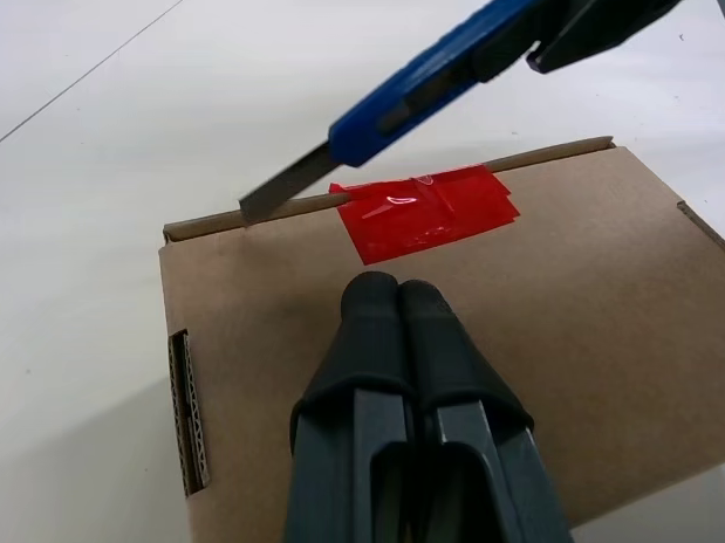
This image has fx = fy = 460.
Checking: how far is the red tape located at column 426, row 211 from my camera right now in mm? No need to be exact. 140 mm
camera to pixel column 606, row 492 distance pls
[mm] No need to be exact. 90 mm
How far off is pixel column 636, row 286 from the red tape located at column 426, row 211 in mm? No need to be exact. 61 mm
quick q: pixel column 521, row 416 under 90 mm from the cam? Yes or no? Yes
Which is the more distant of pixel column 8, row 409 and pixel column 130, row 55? Pixel column 130, row 55
